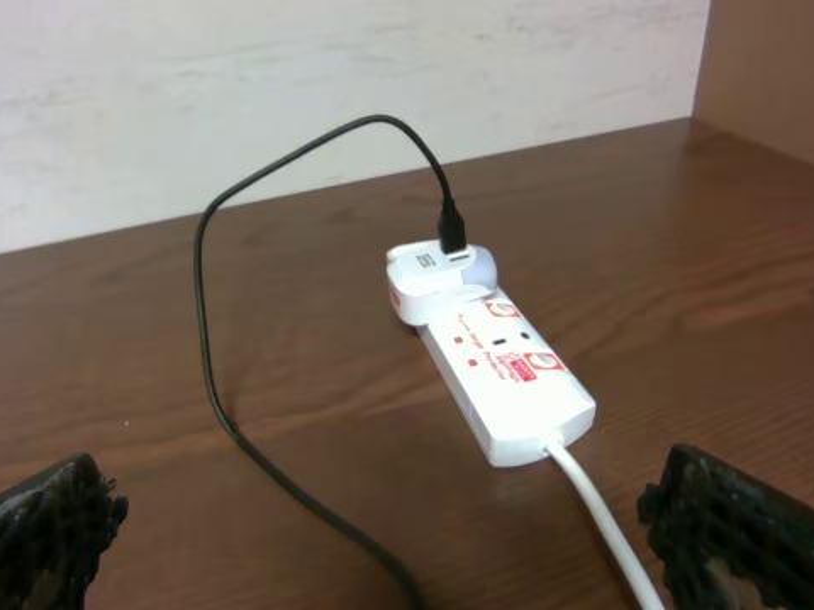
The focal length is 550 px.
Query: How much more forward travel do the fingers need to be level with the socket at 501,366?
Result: 19.3 cm
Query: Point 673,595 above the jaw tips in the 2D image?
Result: no
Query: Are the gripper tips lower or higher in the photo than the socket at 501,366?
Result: lower
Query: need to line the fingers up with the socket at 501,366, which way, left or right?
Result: right
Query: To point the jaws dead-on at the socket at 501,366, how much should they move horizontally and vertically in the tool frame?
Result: right by 7.2 cm, down by 8.9 cm
